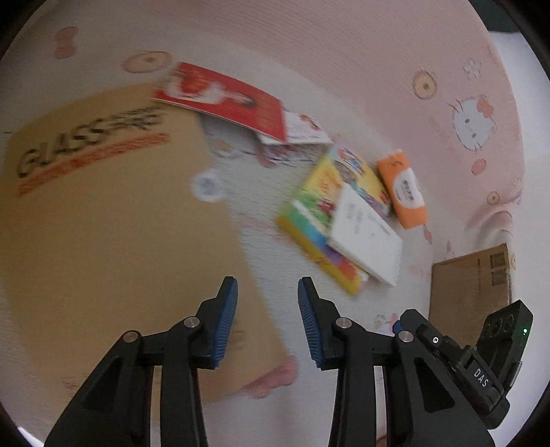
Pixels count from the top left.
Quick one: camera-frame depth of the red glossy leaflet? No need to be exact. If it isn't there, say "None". Approximately 19 centimetres
